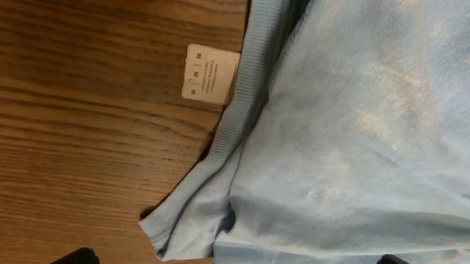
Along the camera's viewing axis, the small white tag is 13.7cm out.
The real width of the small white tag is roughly 2.3cm.
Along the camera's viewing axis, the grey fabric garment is 18.4cm out.
